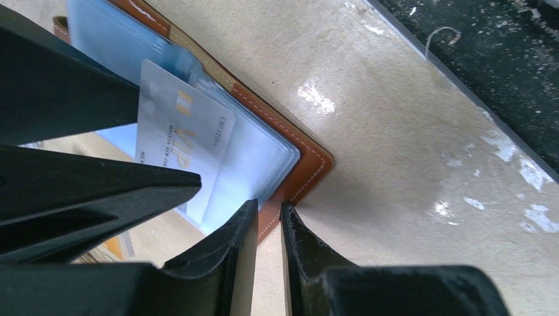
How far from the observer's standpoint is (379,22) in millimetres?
96

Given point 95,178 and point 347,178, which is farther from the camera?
point 347,178

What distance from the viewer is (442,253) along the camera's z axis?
0.407ft

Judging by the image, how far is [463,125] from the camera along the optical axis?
0.10m

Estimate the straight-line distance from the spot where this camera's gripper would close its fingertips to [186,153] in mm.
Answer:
53

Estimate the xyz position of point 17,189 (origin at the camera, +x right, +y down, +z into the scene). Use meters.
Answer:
(-0.068, 0.008, 0.071)

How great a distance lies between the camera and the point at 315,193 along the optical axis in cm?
14.3

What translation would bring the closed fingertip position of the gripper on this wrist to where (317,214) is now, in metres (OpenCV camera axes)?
(0.025, 0.004, 0.000)

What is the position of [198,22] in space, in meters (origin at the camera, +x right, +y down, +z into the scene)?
(-0.040, -0.064, 0.130)

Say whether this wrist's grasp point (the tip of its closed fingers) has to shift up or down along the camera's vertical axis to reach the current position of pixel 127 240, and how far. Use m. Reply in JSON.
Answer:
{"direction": "down", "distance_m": 0.055}

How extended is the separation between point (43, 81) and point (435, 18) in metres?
0.16

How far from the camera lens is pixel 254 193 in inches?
5.84

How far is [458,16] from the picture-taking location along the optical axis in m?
0.10

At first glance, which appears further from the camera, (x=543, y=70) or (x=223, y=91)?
(x=223, y=91)

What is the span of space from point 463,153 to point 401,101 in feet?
0.10

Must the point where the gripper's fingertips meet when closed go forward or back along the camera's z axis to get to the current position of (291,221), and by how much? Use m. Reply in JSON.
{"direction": "back", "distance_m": 0.039}

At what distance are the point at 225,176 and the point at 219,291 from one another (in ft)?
0.32

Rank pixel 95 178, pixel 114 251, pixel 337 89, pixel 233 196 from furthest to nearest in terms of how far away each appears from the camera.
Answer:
pixel 114 251, pixel 233 196, pixel 337 89, pixel 95 178

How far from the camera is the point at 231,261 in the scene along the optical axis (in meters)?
0.07

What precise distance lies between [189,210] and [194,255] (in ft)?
0.34

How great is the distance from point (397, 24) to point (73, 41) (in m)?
0.16

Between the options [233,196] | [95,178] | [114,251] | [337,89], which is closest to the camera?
[95,178]

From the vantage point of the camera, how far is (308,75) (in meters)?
0.12

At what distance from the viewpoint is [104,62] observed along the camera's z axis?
148mm

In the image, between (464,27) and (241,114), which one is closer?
(464,27)

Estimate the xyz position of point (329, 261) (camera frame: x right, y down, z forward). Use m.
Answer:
(0.012, 0.027, 0.074)

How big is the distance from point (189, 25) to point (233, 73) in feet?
0.10
